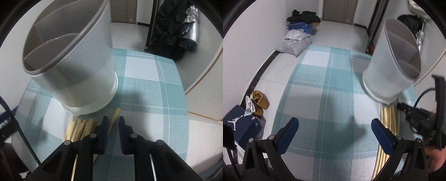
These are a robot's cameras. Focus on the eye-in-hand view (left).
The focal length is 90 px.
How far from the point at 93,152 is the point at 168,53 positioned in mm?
443

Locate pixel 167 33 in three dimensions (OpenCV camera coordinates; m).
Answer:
(0.223, -0.266, 0.235)

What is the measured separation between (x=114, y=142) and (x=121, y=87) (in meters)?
0.093

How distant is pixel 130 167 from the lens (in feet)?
0.292

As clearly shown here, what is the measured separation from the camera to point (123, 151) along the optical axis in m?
0.067

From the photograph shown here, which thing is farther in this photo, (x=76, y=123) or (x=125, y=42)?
(x=125, y=42)

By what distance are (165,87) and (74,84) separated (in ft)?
0.532

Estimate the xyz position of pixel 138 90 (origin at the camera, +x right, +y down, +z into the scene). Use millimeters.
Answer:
(44, -10, 149)

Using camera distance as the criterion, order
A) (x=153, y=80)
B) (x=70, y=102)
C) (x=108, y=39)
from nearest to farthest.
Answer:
(x=108, y=39), (x=70, y=102), (x=153, y=80)

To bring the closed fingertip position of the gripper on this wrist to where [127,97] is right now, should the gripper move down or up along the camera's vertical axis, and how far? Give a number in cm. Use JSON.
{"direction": "up", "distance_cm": 3.4}

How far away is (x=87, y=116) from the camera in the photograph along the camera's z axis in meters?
0.129

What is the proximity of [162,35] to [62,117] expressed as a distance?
43.6 cm

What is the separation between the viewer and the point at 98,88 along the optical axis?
0.091 m

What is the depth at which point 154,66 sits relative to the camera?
0.180 meters

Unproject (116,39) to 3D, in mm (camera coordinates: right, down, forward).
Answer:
(28, -829, 1061)

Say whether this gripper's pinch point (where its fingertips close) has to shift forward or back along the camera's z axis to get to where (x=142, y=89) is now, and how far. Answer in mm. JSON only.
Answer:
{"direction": "forward", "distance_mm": 21}

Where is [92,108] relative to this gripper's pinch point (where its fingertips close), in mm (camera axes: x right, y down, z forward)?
(-31, -20, -14)

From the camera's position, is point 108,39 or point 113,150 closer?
point 108,39

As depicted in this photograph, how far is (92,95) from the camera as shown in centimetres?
9.3

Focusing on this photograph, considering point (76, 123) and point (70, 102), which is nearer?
point (70, 102)

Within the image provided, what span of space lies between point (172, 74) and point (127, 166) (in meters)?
0.210

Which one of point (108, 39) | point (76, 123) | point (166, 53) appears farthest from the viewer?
point (166, 53)

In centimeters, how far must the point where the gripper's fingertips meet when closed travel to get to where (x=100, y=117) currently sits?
2.3

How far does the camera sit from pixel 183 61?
0.967ft

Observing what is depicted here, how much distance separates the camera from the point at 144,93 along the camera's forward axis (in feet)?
0.478

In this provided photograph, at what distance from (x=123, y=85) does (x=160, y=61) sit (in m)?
0.137

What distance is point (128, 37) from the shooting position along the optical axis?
110.1 cm
